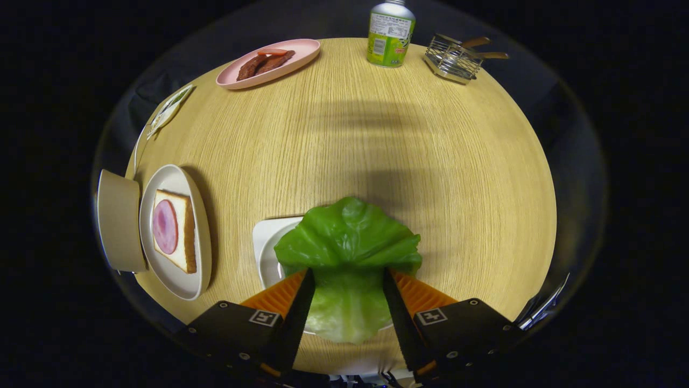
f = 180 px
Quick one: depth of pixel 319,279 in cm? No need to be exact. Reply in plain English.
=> Roughly 13 centimetres from the viewpoint.
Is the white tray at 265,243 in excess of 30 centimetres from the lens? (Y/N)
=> N.
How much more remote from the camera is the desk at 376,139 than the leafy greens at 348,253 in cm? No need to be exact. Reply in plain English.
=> Around 4 centimetres, I think.
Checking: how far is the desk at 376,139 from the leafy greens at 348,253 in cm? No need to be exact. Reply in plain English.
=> It's about 13 centimetres.
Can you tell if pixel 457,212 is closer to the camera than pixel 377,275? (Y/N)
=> N.
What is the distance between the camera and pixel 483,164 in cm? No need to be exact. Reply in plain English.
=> Looks like 17 centimetres.
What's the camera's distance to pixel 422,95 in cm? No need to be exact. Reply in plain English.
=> 18 centimetres, roughly.
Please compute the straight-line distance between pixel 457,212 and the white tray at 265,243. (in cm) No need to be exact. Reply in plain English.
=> My estimate is 19 centimetres.
